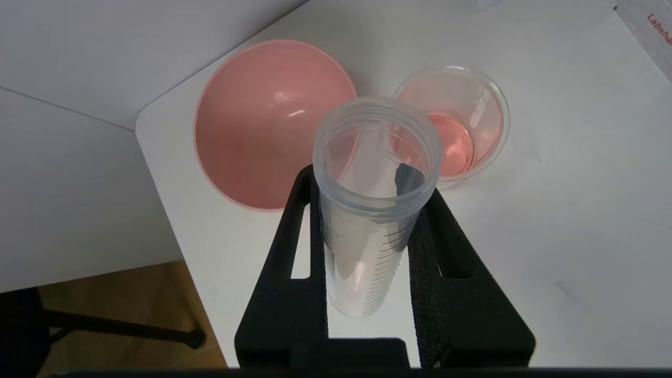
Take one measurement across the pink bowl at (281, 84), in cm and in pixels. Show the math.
Physical size ≈ 14.9 cm
Opposite edges: (216, 189), (311, 45)
Size in the image = √((311 − 216)² + (189 − 45)²) = 173 px
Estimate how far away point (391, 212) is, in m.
0.093
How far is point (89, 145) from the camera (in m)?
0.406
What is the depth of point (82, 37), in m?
0.285
